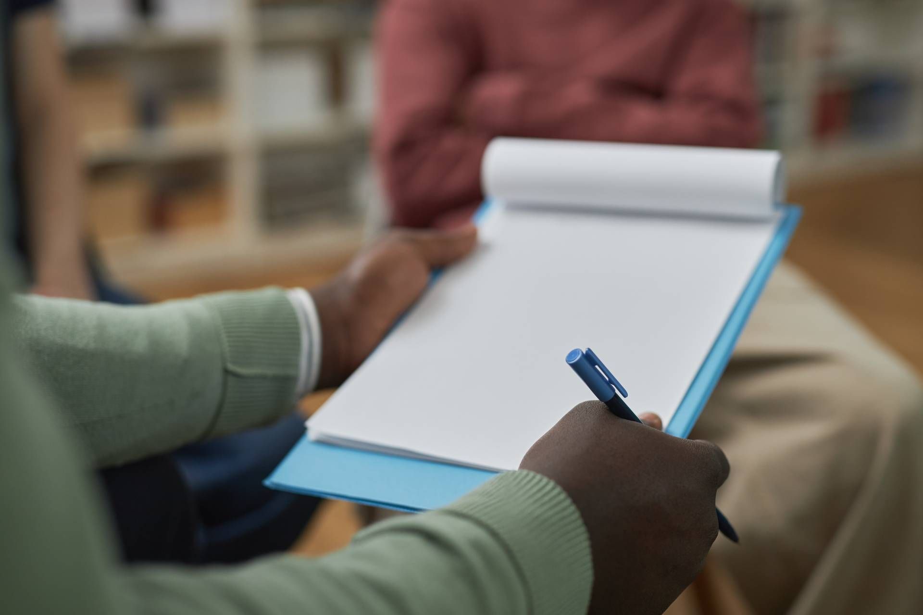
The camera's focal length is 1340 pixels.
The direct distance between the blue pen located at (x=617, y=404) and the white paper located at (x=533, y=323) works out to 16.2 cm.
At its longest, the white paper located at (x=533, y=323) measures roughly 29.8 cm.
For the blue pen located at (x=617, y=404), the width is 1.2 cm.
